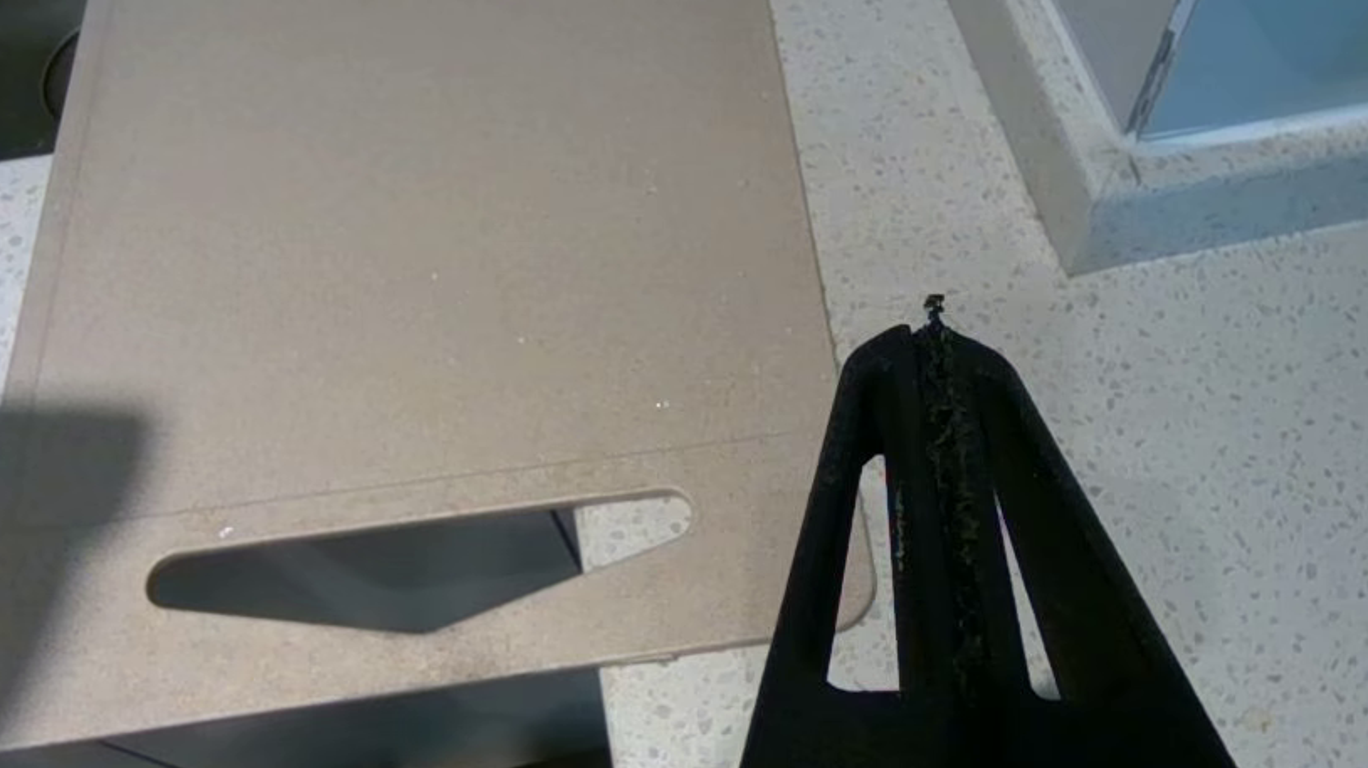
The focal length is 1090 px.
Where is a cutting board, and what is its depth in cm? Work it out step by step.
Location: (414, 212)
Edge pixels: (25, 291), (811, 234)
Apparent size = √((811 − 25)² + (291 − 234)²) = 788 px
Actual size ≈ 25.2 cm
Depth = focal length × actual size ÷ apparent size = 1090 × 25.2 ÷ 788 = 34.9 cm
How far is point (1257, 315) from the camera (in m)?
0.34
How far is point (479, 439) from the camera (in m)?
0.32
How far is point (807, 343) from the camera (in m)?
0.33
